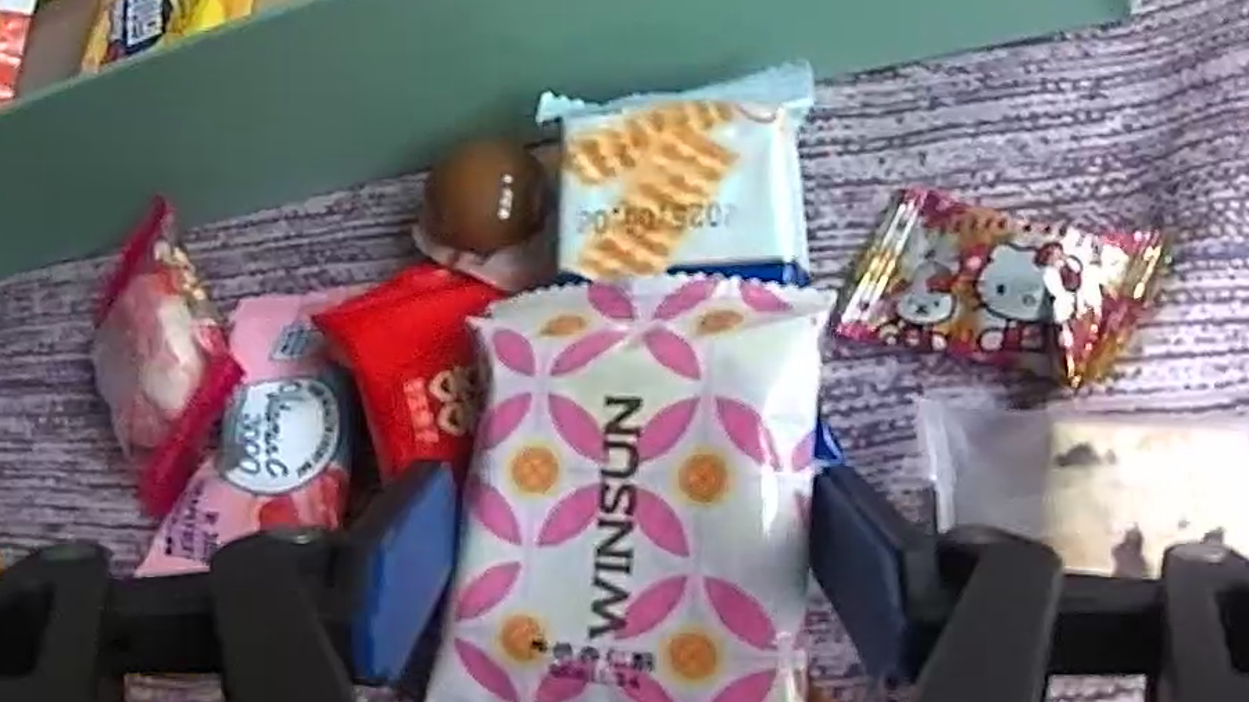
Which appears later when sweeping across the photo from left to right, the wafer packet at (679, 192) or the brown ball?
(A) the brown ball
(B) the wafer packet
(B) the wafer packet
Moving the red packet at (415, 386) the least distance sideways to touch a side border, which border, left or right, would it touch?
(A) right
(B) left
(B) left
Would a small pan to the right move the red packet at (415, 386) closer to the edge of the picture?
(A) no
(B) yes
(B) yes
Reading the image from its right edge, does the brown ball come later than the wafer packet at (679, 192)?
(A) yes
(B) no
(A) yes
If the camera pans right, does the Hello Kitty candy at (998, 289) leave the frame later or earlier than whatever is at the centre right now?
(A) later
(B) earlier
(A) later
